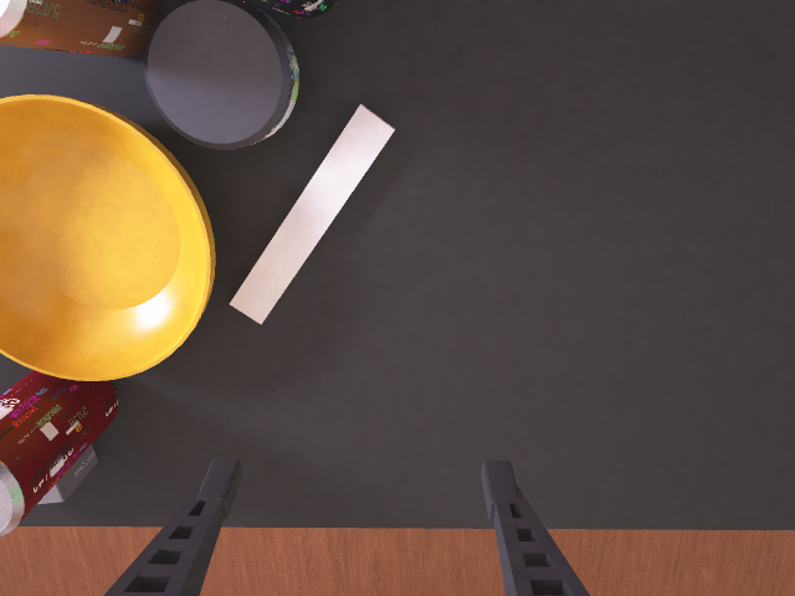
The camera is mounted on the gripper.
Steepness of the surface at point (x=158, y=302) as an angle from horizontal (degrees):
27
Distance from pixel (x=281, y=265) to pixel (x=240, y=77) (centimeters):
12.2
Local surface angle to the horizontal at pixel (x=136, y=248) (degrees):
0
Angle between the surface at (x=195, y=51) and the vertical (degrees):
90
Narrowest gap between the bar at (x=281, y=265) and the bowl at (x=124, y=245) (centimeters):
1.9
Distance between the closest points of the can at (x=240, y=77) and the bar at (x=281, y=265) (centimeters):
3.3
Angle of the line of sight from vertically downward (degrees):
20
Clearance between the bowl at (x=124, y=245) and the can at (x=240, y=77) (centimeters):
1.1
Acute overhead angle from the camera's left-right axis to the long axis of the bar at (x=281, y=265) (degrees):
55
